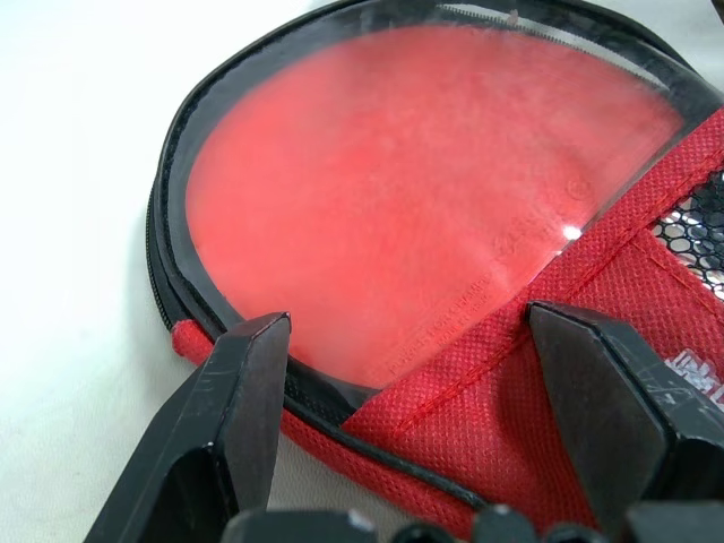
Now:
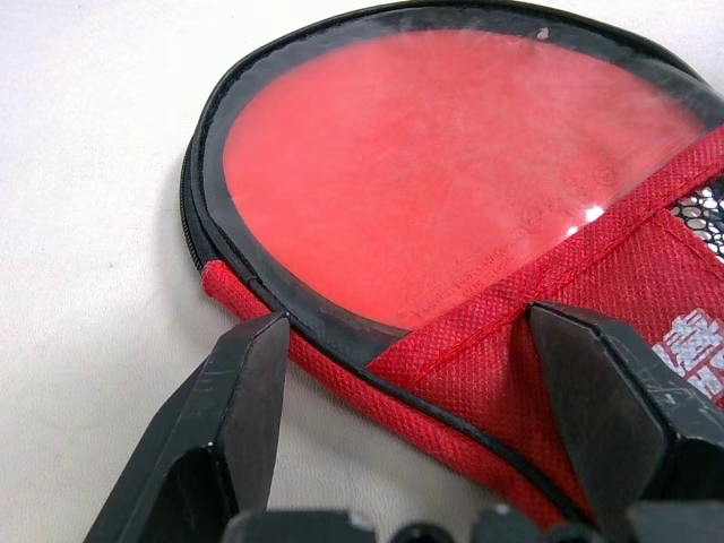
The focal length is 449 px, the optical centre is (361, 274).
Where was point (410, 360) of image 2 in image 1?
[387, 416]
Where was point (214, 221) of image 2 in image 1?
[182, 274]
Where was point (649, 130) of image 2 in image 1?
[629, 128]
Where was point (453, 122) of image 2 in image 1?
[424, 138]
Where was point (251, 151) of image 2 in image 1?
[220, 191]
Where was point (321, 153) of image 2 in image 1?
[291, 186]
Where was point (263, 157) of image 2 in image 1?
[231, 197]
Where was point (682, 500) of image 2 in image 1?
on the gripper
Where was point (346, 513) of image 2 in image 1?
on the gripper
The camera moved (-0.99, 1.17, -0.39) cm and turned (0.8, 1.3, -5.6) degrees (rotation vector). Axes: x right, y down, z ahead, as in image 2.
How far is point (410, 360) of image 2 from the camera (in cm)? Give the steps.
Same point in image 1: (387, 416)
Lens distortion: small
Corrected for the turn = (387, 416) rotated by (-0.8, -1.3, 5.6) degrees = (363, 424)
Parallax in y = 424 - 360 = 64 px
Pixels from centre = 424 - 274 = 150 px
Depth = (focal length * move down - pixels from centre * move ahead) / parallax = (449 * 1.17 - 150 * (-0.39)) / 64 = (525.33 - (-58.5)) / 64 = 583.83 / 64 = 9.1 cm
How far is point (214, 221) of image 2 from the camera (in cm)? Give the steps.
Same point in image 1: (182, 274)
Lens distortion: small
Corrected for the turn = (182, 274) rotated by (-0.8, -1.3, 5.6) degrees = (171, 262)
Parallax in x = 171 - 214 = -43 px
Pixels from centre = 171 - 361 = -190 px
Depth = (focal length * move right - pixels from centre * move ahead) / parallax = (449 * (-0.99) - (-190) * (-0.39)) / (-43) = (-444.51 - 74.1) / (-43) = -518.61 / (-43) = 12.1 cm
